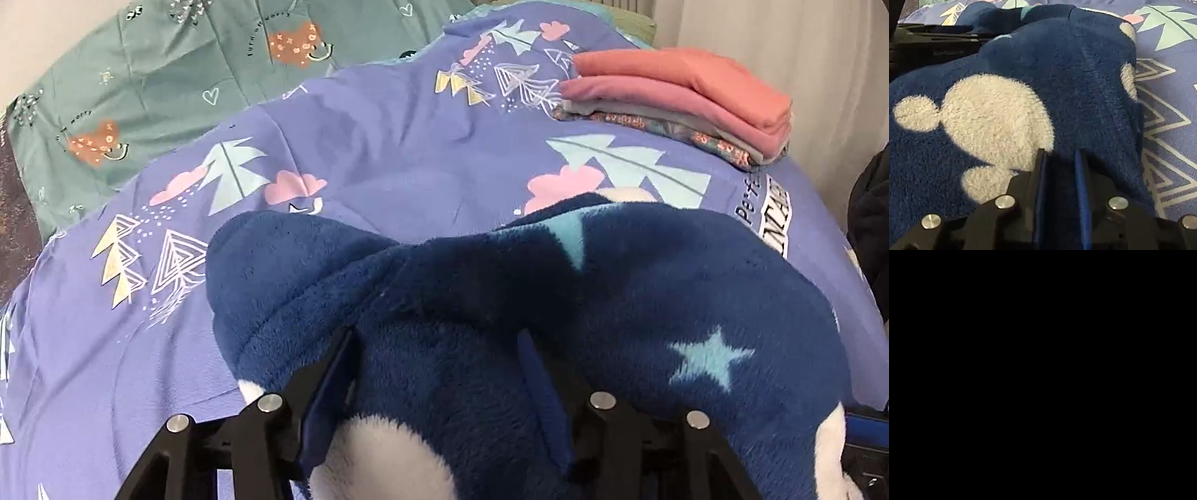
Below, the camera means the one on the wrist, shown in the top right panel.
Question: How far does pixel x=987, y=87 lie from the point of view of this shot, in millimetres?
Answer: 133

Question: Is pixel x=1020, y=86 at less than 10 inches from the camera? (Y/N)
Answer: Y.

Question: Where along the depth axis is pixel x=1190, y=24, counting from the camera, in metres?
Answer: 0.234

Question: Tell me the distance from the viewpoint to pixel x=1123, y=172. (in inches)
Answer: 4.2

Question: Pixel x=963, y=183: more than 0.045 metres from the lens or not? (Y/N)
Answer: Y.

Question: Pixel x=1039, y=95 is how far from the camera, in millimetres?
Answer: 129

